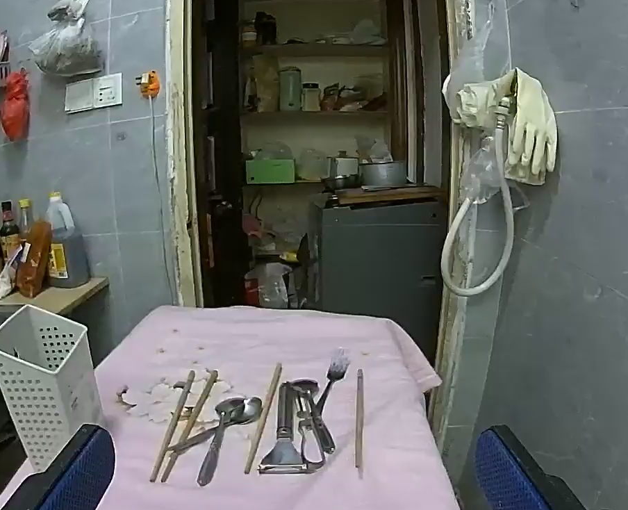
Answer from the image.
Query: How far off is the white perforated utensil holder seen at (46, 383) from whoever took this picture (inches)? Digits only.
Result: 13.1
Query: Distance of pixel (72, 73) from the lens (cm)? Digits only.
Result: 90.4
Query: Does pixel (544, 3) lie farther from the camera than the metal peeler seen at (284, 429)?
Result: yep
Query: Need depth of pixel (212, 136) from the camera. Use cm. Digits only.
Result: 181.9
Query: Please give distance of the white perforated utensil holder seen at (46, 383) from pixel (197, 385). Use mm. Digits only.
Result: 259
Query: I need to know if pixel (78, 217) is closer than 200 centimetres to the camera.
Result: yep
